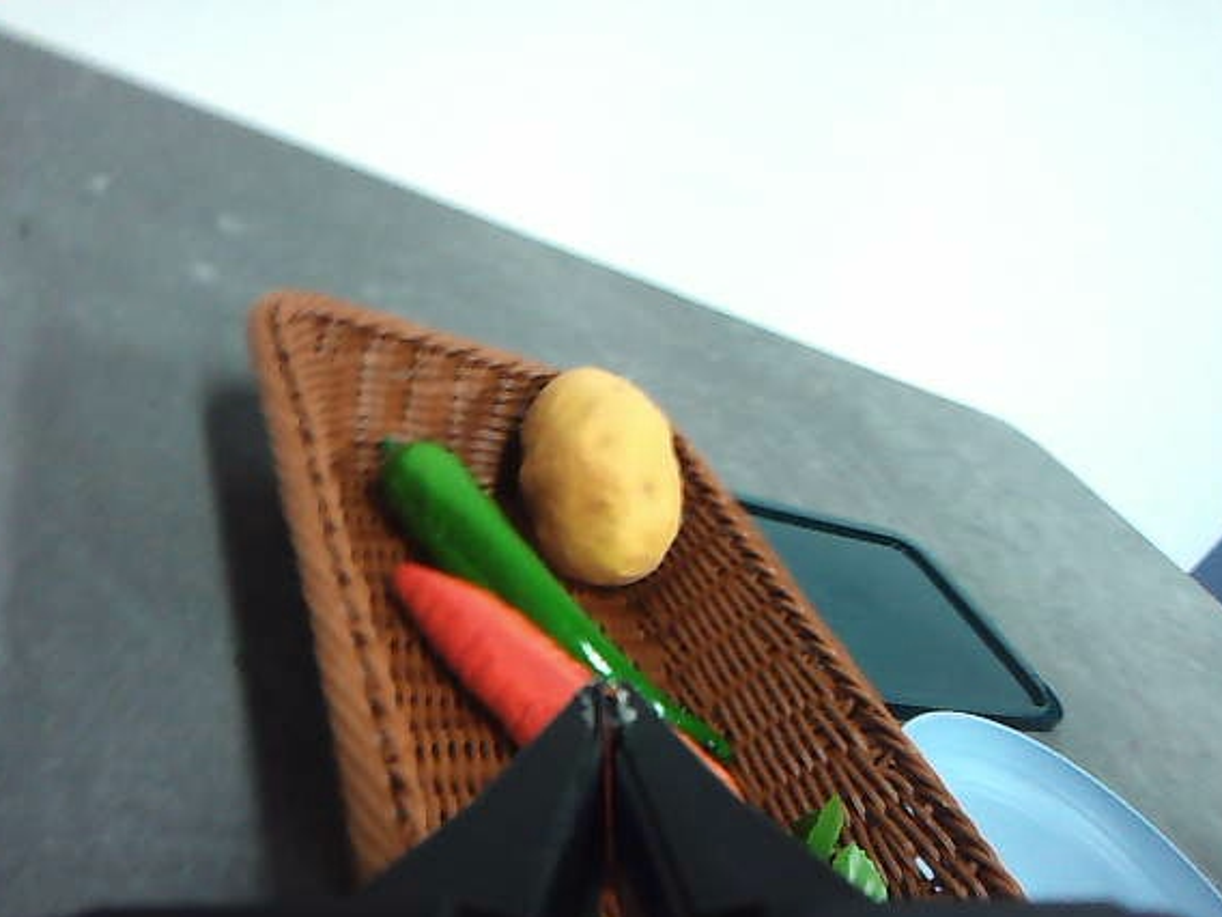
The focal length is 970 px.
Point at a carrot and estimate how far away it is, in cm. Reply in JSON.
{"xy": [489, 649], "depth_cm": 29.6}
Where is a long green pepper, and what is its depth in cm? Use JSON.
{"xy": [474, 541], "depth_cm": 33.8}
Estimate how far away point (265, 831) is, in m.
0.25
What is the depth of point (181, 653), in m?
0.28
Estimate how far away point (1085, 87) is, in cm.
88.7
